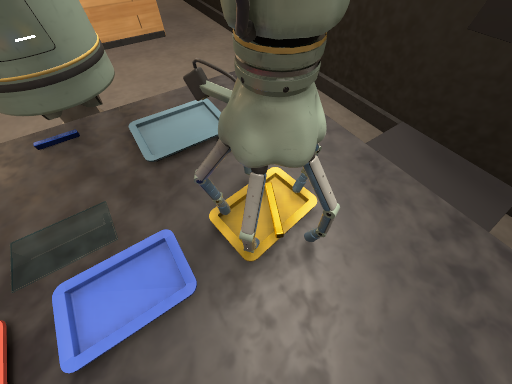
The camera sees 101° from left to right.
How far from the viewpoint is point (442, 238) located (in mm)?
318

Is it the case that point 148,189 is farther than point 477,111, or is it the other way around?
point 477,111

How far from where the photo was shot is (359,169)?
394 mm

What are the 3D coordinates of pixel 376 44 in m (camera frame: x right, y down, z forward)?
(0.831, -1.018, 1.450)

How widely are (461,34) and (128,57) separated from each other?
2815mm

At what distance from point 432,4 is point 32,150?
1.83 metres

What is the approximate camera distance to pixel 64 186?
362 mm

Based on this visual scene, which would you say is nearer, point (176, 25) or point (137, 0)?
point (137, 0)

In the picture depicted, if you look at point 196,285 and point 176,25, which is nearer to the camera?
point 196,285

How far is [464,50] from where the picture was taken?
111.8 centimetres

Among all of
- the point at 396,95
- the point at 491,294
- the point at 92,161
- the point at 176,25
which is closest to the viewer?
the point at 491,294

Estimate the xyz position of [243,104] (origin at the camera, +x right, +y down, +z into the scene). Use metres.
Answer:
(-0.009, -0.062, 0.149)

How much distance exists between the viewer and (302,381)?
0.734 feet

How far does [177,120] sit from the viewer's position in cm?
46.3

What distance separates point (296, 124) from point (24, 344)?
376 millimetres

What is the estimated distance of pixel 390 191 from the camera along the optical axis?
367 millimetres

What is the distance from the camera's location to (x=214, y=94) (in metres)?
0.20

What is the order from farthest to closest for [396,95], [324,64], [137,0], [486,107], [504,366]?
[137,0]
[324,64]
[396,95]
[486,107]
[504,366]

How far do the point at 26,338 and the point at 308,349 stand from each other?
0.32m

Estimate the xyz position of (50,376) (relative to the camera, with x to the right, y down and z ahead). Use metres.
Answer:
(-0.218, 0.196, 0.223)

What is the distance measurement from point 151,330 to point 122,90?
2.29 m

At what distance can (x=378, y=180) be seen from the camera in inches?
14.96

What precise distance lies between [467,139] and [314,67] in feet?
5.61
